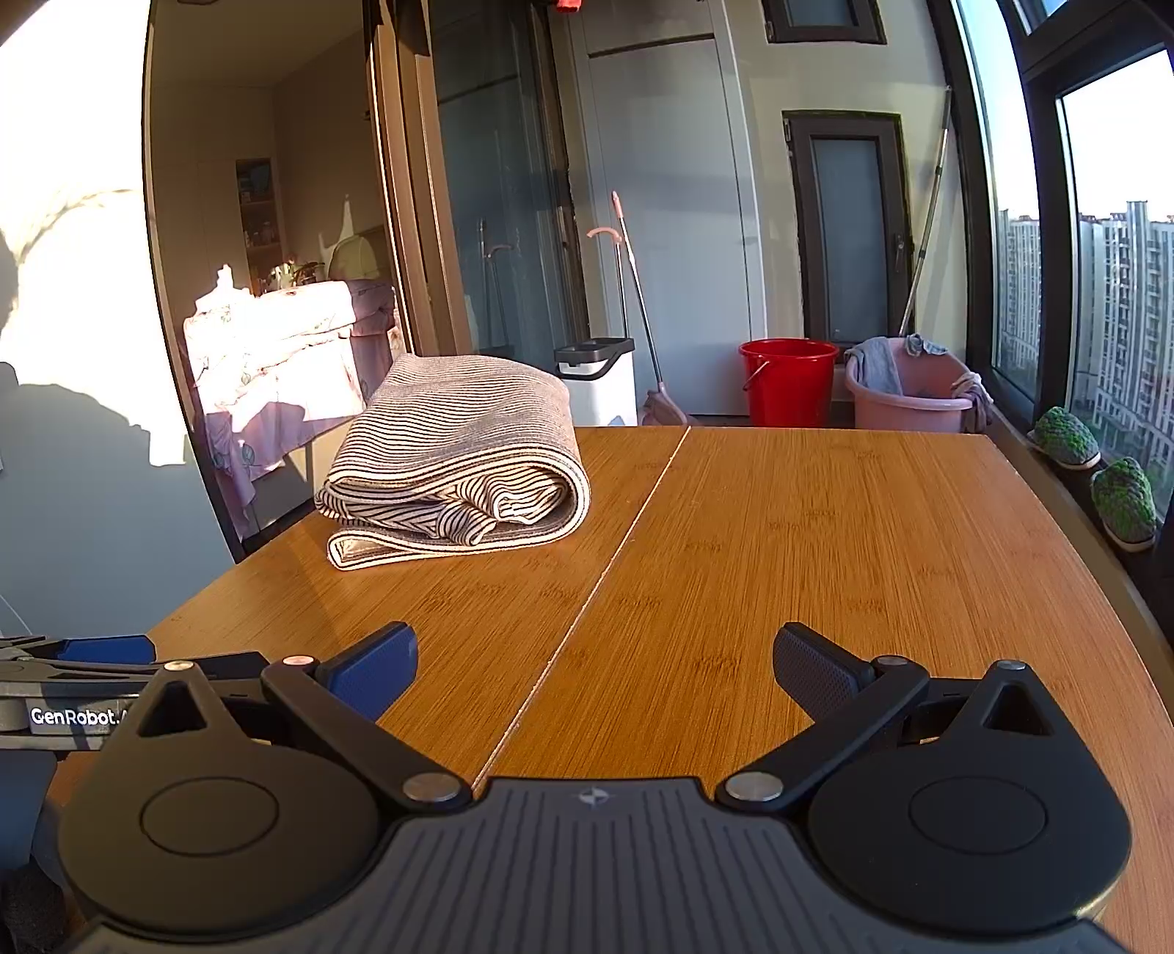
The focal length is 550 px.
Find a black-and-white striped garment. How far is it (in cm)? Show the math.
Position in the image: (462, 452)
Endpoints: (331, 468), (575, 436)
Size in the image = sqrt((575 - 331)^2 + (468 - 436)^2) = 246 px
True size: about 14.7 cm
Distance from the camera = focal length * true size / size in the image = 550 * 14.7 / 246 = 32.9 cm
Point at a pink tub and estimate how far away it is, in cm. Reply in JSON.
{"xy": [927, 376], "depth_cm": 154.7}
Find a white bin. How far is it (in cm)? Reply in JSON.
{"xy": [596, 376], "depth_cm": 165.1}
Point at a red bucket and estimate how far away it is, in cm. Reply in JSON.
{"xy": [789, 372], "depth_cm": 166.9}
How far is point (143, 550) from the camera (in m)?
0.592
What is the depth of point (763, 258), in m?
1.868
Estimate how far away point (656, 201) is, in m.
1.869
